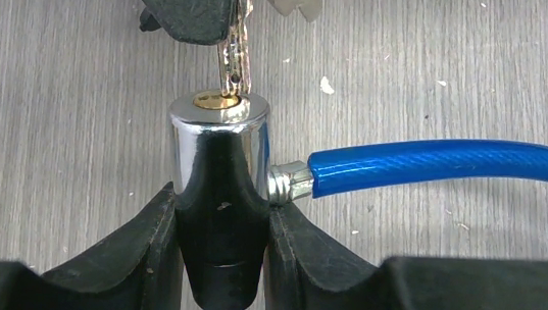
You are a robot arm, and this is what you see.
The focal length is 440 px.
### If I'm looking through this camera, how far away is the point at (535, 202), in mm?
243 mm

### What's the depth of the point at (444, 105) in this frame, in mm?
250 mm

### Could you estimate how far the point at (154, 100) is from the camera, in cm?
26.4 cm

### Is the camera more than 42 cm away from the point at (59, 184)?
Nope

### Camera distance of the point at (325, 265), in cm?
8.2 cm

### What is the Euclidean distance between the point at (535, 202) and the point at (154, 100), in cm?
21.7 cm

